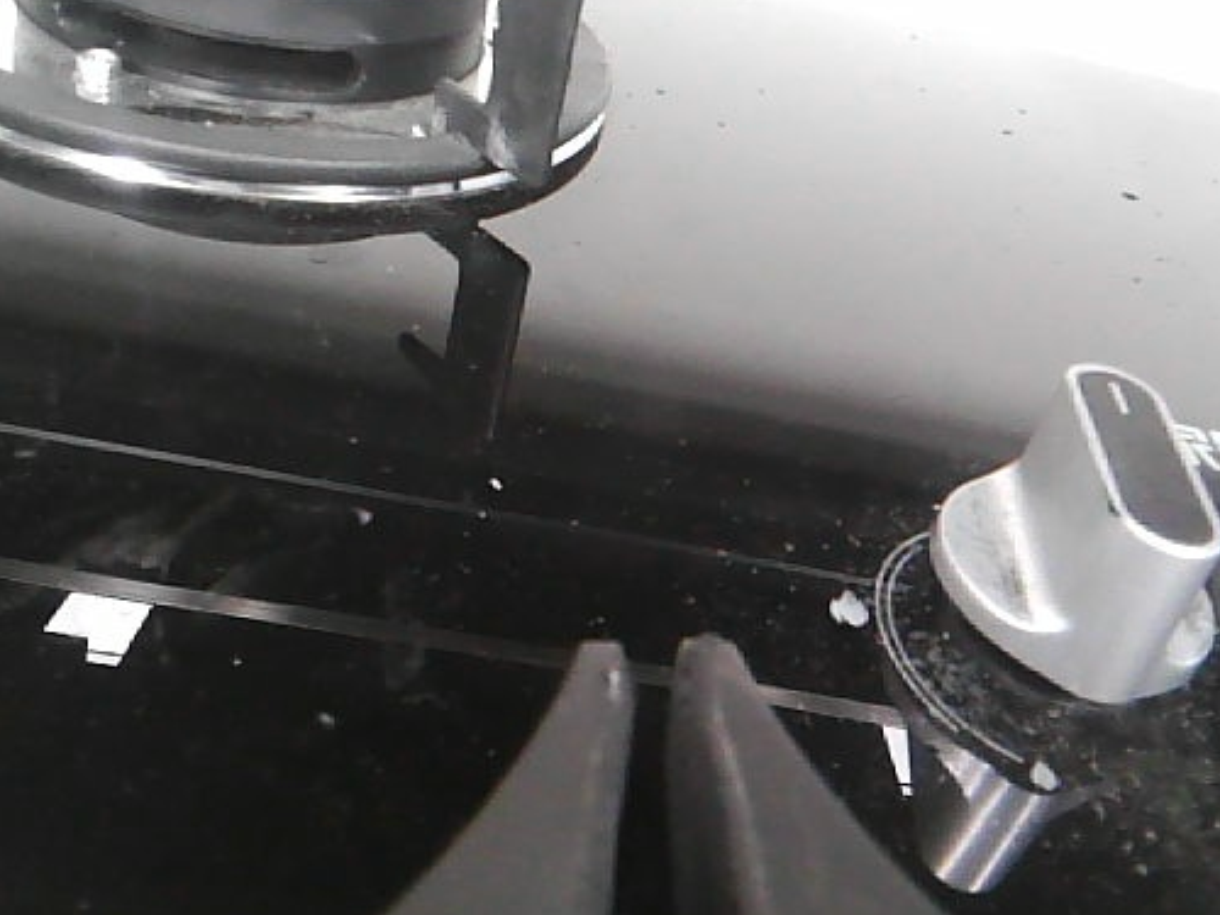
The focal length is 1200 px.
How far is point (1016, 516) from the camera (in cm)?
18.5
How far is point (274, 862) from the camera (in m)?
0.135
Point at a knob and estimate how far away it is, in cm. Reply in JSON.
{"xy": [1079, 552], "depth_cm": 16.8}
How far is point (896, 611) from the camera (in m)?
0.191
